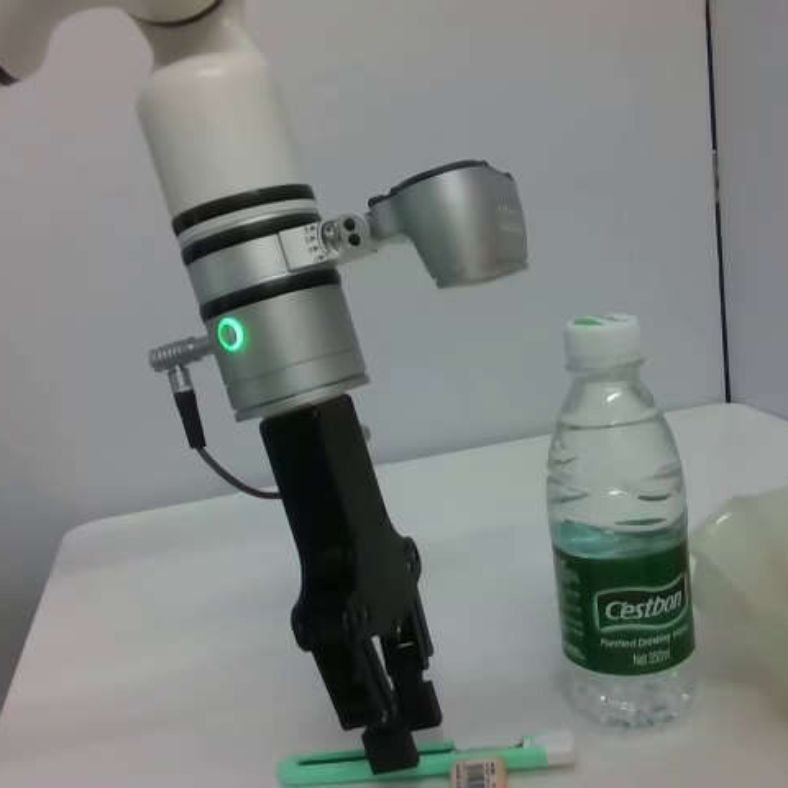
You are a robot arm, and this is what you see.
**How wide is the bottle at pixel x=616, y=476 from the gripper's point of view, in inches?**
2.3 inches

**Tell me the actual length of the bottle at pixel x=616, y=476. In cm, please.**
18.1 centimeters

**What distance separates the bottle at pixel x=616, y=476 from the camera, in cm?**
41.5 centimeters

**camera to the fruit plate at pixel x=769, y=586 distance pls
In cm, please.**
51.2 centimeters

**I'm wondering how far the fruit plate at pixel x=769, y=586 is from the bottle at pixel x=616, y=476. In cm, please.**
15.0 centimeters

